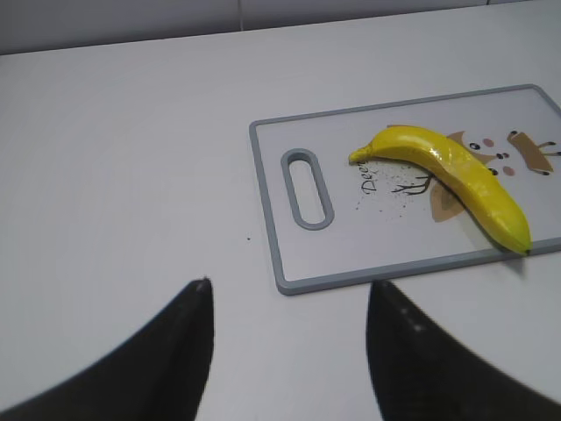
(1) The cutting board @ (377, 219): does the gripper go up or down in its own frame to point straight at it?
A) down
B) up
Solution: A
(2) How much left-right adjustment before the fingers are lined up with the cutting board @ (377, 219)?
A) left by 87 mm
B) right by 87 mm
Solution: B
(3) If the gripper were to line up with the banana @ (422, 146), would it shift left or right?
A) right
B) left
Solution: A
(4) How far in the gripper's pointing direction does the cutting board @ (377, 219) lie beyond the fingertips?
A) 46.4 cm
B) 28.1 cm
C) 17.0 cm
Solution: B
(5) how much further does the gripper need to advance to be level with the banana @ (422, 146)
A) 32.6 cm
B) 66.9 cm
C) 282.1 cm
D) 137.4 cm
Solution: A
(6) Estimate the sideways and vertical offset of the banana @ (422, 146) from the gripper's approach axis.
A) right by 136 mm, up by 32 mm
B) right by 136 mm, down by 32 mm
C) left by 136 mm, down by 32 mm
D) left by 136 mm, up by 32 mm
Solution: B
